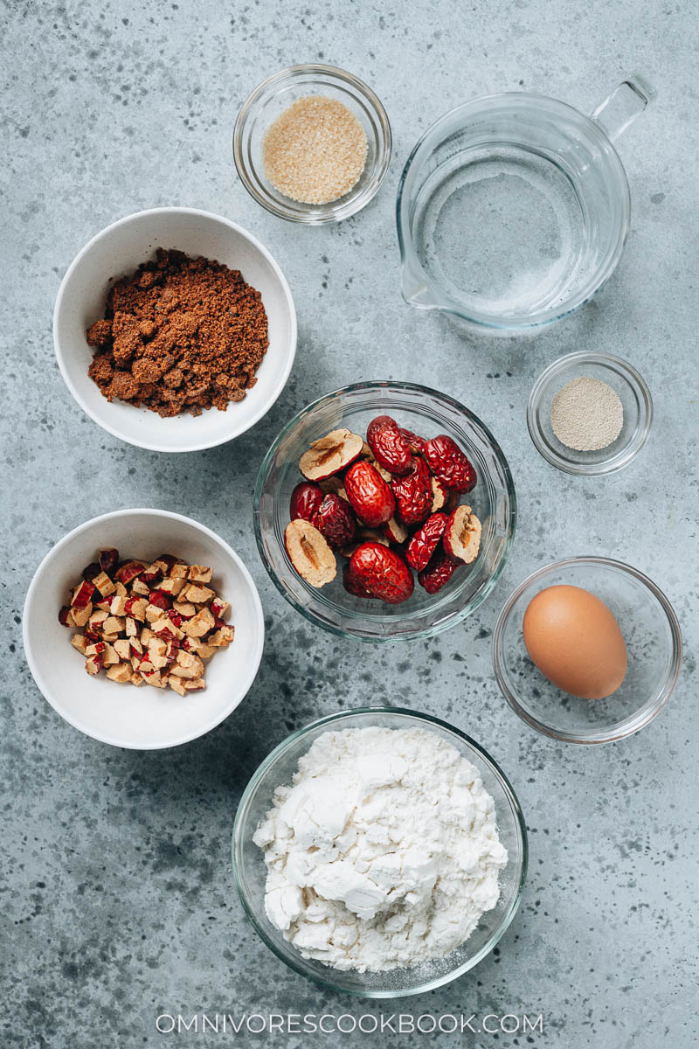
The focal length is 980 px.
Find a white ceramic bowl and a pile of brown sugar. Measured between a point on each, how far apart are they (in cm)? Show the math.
White ceramic bowl: pixel (127, 260), depth ≈ 47.1 cm
Pile of brown sugar: pixel (179, 336), depth ≈ 45.9 cm
Gap in the image plane ≈ 4.7 cm
Depth gap = 47.1 − 45.9 = 1.2 cm
Straight-line distance = √(gap in the image plane² + depth gap²) = √(4.7² + 1.2²) = 4.9 cm
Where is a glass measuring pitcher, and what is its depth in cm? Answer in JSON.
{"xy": [516, 208], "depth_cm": 50.5}
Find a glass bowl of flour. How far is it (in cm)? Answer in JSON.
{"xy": [379, 851], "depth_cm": 43.9}
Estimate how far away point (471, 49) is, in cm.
49.4
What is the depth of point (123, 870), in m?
0.503
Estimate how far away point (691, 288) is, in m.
0.500
